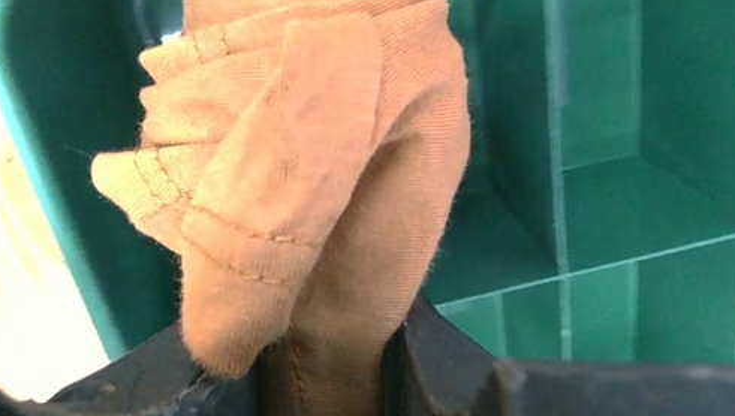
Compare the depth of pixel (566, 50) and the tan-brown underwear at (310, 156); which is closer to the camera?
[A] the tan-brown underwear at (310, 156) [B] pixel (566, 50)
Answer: A
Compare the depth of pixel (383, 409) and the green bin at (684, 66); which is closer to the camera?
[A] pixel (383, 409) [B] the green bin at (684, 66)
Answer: A
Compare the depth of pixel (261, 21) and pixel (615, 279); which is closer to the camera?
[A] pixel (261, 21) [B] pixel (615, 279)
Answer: A
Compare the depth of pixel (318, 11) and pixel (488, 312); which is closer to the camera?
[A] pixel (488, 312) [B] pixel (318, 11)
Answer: B
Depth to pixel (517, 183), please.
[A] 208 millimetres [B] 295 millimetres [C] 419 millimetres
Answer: A
